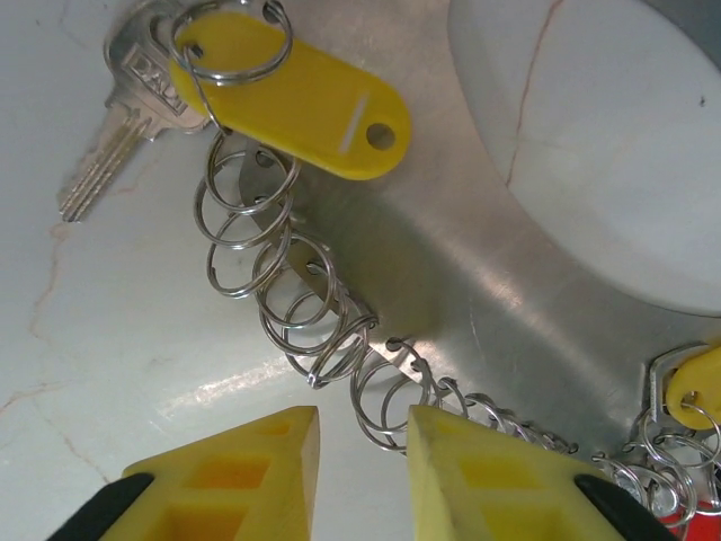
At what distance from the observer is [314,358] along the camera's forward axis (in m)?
0.118

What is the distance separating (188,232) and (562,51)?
0.094m

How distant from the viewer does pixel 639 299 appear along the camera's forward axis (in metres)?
0.119

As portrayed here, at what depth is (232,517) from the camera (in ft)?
0.194

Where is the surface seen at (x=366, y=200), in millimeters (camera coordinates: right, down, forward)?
(2, -17, 104)

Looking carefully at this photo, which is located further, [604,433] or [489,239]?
[604,433]

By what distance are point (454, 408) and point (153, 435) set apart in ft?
0.282

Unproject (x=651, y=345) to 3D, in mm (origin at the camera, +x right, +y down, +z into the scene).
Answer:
(83, 21, 124)

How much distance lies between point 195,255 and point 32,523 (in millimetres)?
103

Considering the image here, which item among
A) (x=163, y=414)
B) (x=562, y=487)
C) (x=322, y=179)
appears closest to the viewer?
(x=562, y=487)

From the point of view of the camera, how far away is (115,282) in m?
0.108

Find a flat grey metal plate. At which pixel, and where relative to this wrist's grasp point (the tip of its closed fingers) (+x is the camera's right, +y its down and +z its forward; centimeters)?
(507, 306), offset (3.8, -2.4, 2.3)

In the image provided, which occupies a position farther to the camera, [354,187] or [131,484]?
[354,187]

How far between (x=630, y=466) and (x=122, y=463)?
151 millimetres

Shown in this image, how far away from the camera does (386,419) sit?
5.02 inches

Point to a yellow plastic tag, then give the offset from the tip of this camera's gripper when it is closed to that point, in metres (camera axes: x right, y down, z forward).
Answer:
(305, 95), offset (-0.011, -0.067, -0.009)

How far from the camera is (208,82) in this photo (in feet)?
0.265

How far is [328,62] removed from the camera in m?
0.086

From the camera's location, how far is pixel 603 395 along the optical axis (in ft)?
0.424

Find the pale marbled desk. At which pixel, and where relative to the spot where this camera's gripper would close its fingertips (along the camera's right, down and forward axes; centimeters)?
(125, 373), offset (-6.3, -0.6, 2.3)
